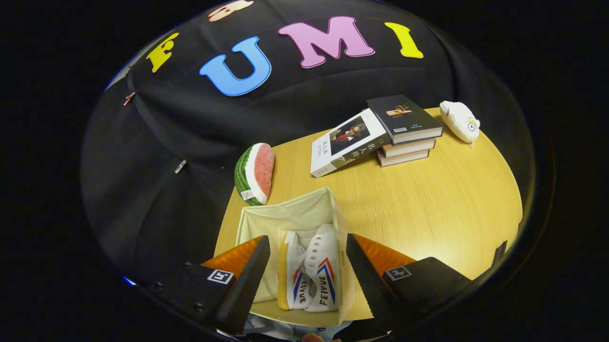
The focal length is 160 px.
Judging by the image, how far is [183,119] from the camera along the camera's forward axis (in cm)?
58.9

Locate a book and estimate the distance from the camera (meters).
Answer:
(347, 140), 0.446 meters

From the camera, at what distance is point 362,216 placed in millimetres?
372

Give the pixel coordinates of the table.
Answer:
(447, 204)

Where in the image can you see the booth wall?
[157, 157]

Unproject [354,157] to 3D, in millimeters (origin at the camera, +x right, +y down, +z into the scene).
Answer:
(128, -64, 426)

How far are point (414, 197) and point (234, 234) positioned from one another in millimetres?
612

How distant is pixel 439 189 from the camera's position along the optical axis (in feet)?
1.004

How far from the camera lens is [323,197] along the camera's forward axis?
0.885ft

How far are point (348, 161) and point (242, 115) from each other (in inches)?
22.09

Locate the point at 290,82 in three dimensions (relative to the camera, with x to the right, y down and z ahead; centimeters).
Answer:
(-7.9, -45.9, 54.5)

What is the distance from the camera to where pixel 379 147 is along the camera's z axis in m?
0.384

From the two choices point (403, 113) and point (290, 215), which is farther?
point (403, 113)

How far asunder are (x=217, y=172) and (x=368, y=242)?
1.017 metres

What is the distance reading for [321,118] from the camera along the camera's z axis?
0.684m

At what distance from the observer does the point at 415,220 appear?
29.8 cm

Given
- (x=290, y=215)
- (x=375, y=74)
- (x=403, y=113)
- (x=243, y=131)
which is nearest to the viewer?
(x=290, y=215)

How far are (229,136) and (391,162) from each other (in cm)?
76.4

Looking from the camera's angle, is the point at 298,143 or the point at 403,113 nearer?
the point at 403,113

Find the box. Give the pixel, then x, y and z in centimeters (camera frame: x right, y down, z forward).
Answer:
(290, 213), at (-3.9, 8.7, 31.3)

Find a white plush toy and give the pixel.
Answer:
(460, 121)

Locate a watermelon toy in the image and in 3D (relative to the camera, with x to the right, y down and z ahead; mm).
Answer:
(255,173), at (-184, -16, 516)

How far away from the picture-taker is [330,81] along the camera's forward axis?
542 millimetres
